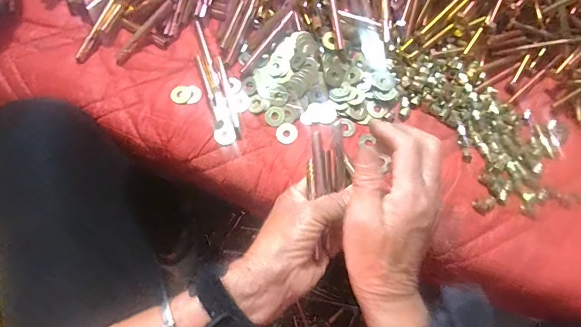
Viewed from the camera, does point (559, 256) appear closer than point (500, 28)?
Yes

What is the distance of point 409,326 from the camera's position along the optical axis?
267 millimetres

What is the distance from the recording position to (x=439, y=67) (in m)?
0.427

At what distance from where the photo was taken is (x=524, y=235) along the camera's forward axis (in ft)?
1.232

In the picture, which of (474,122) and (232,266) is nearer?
(232,266)

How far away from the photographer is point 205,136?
15.75 inches

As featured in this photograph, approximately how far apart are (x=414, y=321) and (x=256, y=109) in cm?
25.6

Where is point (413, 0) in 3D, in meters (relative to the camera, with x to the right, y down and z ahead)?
(0.139, -0.185, 0.426)

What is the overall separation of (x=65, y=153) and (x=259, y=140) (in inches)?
7.49

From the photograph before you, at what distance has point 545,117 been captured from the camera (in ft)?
1.363

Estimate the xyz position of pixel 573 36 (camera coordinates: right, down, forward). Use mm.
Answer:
(313, -140, 417)

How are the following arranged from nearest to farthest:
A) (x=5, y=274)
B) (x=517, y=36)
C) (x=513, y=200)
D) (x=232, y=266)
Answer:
1. (x=232, y=266)
2. (x=5, y=274)
3. (x=513, y=200)
4. (x=517, y=36)

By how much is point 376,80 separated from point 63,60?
0.351 metres

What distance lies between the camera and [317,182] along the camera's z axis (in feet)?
1.129

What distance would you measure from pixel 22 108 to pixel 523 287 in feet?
1.708

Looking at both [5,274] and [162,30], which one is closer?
[5,274]

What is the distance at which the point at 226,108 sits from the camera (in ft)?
1.336

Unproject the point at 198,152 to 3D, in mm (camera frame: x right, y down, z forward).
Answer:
(-98, -12, 400)

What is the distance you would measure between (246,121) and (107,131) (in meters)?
0.147

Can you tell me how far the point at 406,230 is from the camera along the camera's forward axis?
26.0 cm

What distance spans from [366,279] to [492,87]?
0.925 ft

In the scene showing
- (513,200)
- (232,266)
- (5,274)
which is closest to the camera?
(232,266)

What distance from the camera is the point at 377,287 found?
10.50 inches
